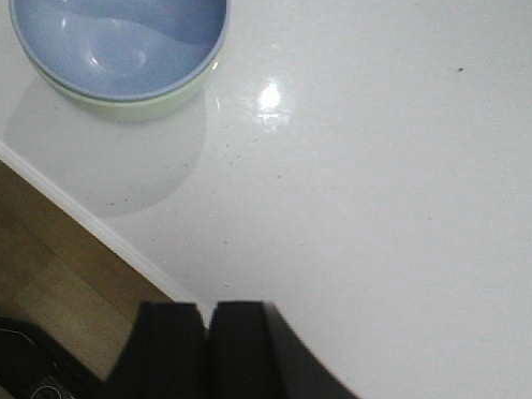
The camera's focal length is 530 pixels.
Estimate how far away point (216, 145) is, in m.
0.375
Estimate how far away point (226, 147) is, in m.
0.375
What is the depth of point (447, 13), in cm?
42.4
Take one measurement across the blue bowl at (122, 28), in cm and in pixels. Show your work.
Physical size: about 12.8 cm
Opposite edges: (14, 27), (225, 27)
Size in pixels = 225 - 14 = 211 px
